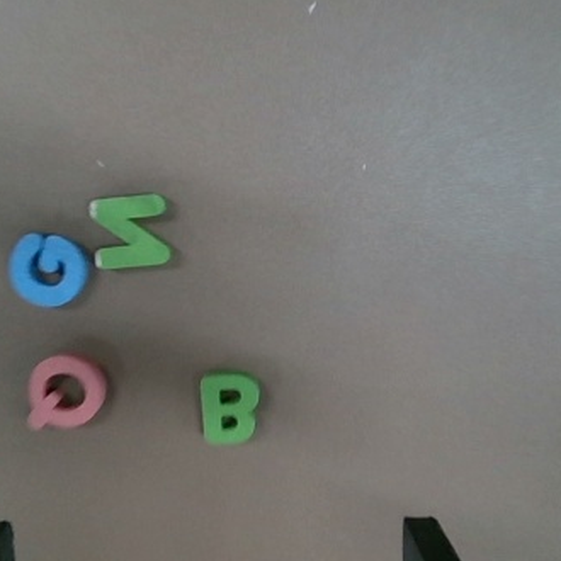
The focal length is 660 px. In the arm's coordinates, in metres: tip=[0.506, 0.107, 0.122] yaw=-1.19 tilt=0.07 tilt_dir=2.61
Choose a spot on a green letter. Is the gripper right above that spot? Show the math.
Green letter: at (232, 391)
Going straight down, the gripper lands at: (239, 385)
Offset right in the image ≈ -0.003 m
Offset up in the image ≈ -0.005 m
Image right, in the arm's axes = (cos(yaw), sin(yaw)) = (cos(-1.19), sin(-1.19)) = (0.372, -0.928)
Image up, in the arm's axes = (-sin(yaw), cos(yaw)) = (0.928, 0.372)
Move = offset right · image right + offset up · image up = -0.003 · (0.372, -0.928) + (-0.005) · (0.928, 0.372) = (-0.006, 0.001) m
Goal = tip + move = (0.506, 0.107) + (-0.006, 0.001) = (0.500, 0.108) m
Distance to move = √((-0.006)² + 0.001²) = 0.006 m
Lined up (within 0.02 m)? 0.006 < 0.02, so yes
